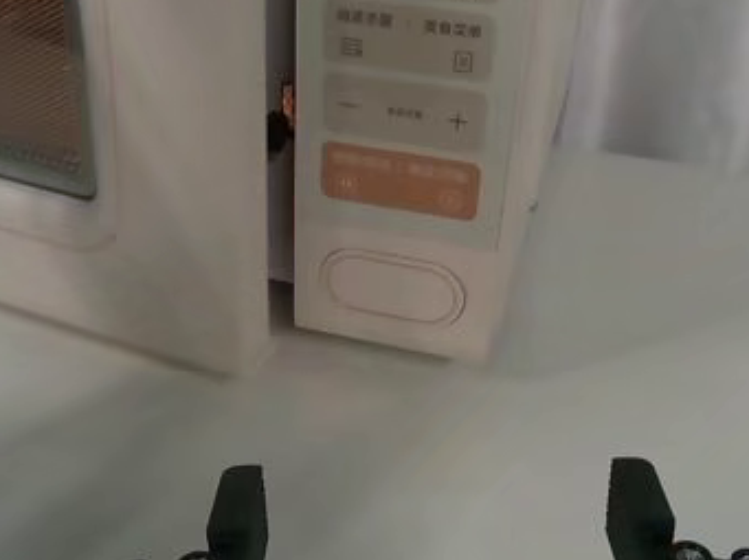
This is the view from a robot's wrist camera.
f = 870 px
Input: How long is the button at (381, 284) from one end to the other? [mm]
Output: 58 mm
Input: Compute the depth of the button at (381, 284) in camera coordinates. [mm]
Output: 336 mm
